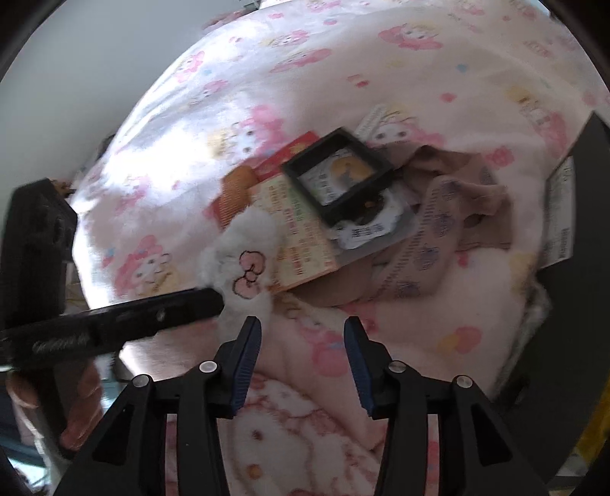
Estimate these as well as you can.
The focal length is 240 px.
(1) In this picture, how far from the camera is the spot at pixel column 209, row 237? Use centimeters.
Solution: 22.0 cm
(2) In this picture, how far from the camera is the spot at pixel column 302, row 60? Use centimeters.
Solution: 22.6 cm
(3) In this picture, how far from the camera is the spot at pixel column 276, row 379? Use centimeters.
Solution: 15.2 cm
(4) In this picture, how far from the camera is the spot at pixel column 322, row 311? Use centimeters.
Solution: 17.2 cm
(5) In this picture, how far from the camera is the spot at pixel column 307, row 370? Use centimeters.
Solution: 15.0 cm
